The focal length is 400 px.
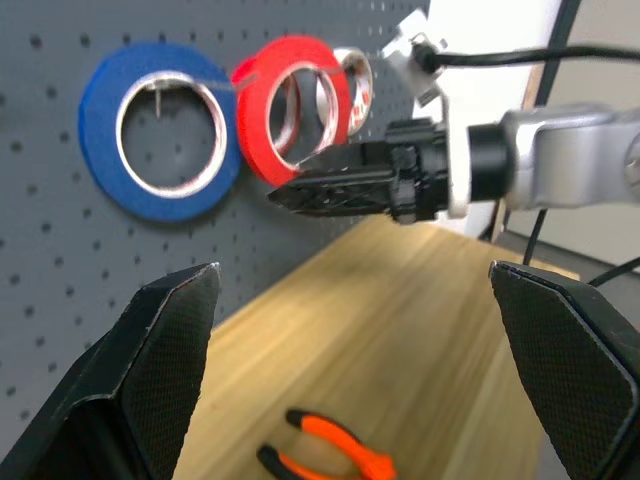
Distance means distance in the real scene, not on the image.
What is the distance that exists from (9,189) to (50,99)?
0.057 m

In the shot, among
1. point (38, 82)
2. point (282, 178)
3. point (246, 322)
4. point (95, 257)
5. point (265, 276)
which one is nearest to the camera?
point (38, 82)

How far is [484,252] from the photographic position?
0.559 m

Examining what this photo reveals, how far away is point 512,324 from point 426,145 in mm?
163

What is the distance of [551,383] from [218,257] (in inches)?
13.64

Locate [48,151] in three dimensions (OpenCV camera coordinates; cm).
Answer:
(-16.0, -5.4, 23.0)

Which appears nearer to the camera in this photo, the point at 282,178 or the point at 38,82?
the point at 38,82

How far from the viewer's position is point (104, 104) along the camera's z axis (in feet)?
0.775

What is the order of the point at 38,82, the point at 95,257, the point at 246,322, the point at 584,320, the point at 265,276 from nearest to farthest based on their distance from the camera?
the point at 584,320, the point at 38,82, the point at 95,257, the point at 246,322, the point at 265,276

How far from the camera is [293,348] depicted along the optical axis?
380 mm

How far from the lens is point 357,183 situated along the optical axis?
0.796 ft

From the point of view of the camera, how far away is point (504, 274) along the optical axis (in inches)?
3.95

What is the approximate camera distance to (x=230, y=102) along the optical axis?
0.985ft

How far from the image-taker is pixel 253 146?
300 millimetres

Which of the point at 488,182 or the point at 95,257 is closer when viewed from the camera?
the point at 488,182

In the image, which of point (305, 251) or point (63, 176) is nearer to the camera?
point (63, 176)

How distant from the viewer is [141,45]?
0.782 ft

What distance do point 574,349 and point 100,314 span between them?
0.318m

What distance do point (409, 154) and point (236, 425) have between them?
24.4cm

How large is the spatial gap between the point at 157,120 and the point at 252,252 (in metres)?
0.194

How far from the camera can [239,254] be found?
1.366ft

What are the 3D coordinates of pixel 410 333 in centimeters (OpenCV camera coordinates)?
(9.5, 9.6, 40.9)

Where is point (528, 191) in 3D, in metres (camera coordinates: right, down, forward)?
(0.125, -0.030, 0.232)
